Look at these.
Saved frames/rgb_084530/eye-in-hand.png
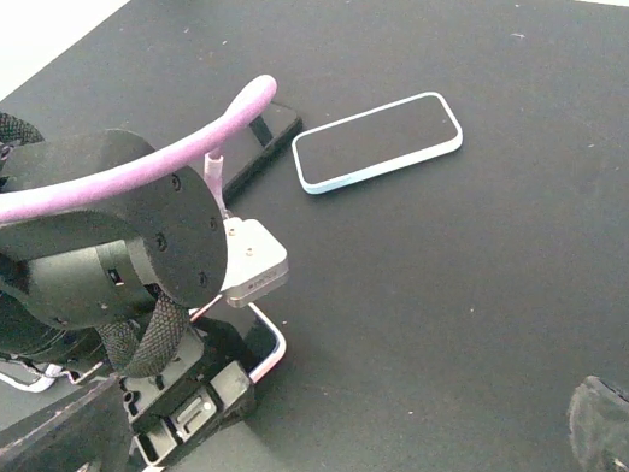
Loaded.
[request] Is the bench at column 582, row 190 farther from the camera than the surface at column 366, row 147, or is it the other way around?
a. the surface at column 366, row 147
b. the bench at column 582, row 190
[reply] a
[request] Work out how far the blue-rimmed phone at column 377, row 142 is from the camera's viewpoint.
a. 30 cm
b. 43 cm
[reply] b
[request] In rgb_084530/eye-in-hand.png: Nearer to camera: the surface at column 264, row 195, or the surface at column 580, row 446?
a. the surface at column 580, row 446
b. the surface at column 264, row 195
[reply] a
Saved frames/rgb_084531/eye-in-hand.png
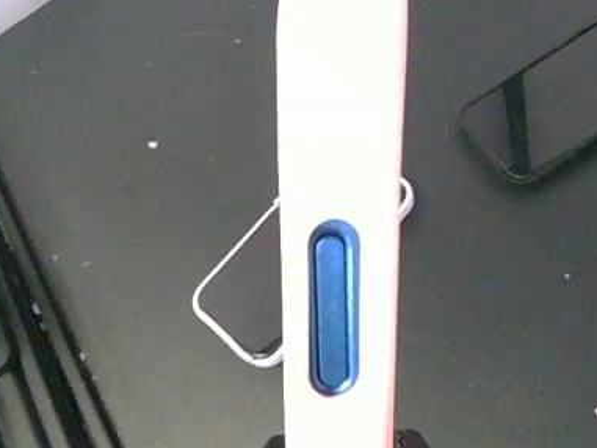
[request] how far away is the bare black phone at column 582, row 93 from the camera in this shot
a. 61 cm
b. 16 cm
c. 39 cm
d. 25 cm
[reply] c
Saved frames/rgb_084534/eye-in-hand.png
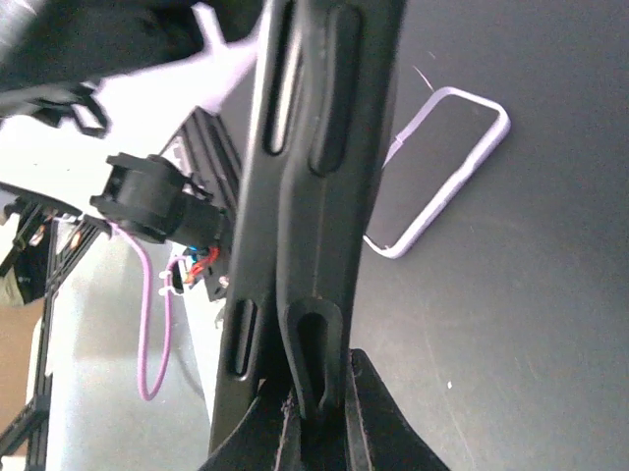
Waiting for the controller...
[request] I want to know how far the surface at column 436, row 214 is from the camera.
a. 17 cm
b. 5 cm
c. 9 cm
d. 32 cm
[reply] d
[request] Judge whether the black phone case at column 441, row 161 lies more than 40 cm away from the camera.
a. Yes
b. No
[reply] b
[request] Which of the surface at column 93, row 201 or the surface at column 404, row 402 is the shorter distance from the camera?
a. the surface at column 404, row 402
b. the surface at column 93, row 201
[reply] a
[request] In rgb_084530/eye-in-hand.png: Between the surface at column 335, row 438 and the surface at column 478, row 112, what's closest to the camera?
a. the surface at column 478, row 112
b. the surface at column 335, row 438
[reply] b
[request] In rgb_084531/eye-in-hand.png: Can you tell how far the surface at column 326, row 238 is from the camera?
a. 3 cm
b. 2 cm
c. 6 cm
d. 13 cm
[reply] c
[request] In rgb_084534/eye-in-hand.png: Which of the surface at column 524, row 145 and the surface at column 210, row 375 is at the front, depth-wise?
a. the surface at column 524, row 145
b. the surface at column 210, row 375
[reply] a
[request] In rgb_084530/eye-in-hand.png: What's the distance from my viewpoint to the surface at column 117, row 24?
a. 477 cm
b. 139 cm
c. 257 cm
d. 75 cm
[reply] d
